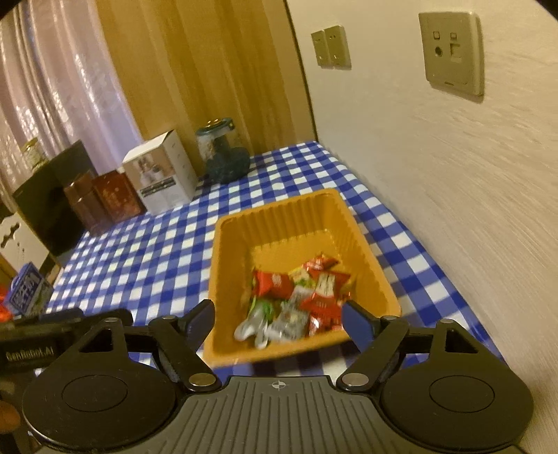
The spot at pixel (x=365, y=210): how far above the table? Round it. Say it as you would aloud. Zero centimetres
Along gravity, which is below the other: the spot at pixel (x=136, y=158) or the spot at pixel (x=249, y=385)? The spot at pixel (x=136, y=158)
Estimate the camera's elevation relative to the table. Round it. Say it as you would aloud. Thirty centimetres
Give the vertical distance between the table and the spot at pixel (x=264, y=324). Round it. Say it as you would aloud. Two centimetres
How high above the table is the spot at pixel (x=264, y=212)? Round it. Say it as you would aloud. Six centimetres
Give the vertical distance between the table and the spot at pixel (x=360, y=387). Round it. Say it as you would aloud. Twenty-three centimetres
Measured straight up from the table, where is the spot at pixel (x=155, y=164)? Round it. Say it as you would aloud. Fourteen centimetres
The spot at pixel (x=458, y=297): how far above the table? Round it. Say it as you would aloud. Zero centimetres
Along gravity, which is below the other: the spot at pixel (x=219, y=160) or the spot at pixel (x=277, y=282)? The spot at pixel (x=277, y=282)
